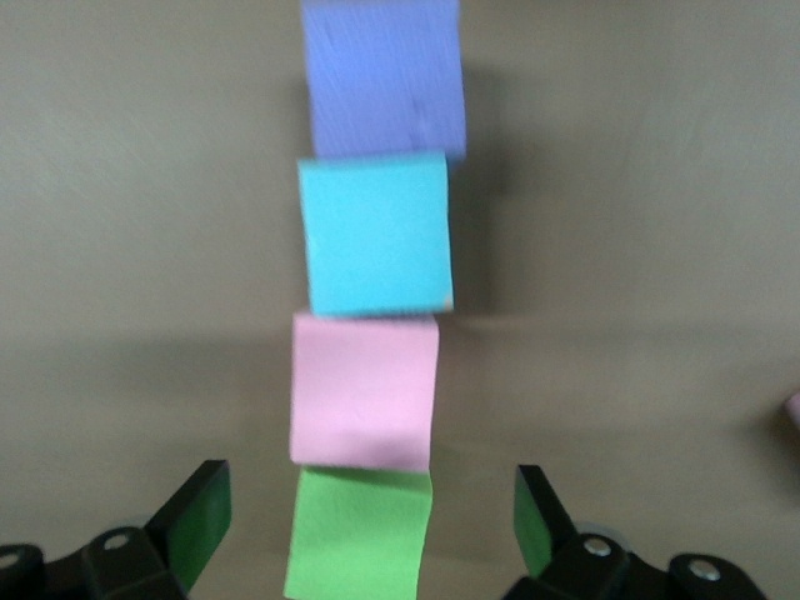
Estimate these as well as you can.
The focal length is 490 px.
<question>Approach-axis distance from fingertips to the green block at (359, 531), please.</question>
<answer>1.6 inches</answer>
